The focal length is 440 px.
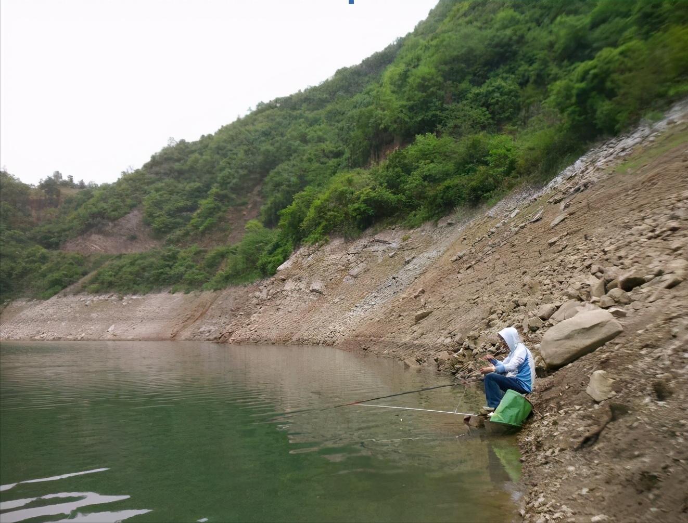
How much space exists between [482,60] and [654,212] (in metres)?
30.9

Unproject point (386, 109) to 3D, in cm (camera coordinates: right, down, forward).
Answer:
(386, -1384, 4019)

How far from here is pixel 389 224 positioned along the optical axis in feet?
101

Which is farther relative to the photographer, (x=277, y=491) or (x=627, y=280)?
(x=627, y=280)

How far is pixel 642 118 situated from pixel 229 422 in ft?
57.9

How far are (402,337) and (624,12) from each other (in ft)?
58.1

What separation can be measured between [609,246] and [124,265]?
5092cm

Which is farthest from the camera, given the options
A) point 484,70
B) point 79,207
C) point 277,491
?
point 79,207

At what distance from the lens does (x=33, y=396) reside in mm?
10781

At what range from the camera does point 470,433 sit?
21.4 ft

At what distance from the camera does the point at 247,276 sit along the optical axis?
39.5 m

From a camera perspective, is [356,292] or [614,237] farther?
[356,292]

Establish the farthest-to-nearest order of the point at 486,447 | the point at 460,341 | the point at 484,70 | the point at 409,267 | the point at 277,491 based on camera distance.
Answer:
1. the point at 484,70
2. the point at 409,267
3. the point at 460,341
4. the point at 486,447
5. the point at 277,491

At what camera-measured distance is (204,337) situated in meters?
35.8

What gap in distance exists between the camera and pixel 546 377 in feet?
24.9

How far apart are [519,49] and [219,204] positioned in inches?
1713

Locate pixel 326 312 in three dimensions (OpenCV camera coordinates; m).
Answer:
(-1.15, 3.24, 28.22)

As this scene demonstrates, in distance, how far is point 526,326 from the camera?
11.3 metres

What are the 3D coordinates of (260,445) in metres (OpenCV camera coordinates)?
(-1.18, 2.61, 6.27)

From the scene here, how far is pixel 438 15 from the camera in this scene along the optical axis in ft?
216

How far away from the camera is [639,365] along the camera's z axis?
5375 millimetres

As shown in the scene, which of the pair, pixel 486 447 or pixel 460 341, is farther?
pixel 460 341

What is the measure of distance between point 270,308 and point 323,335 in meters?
7.93
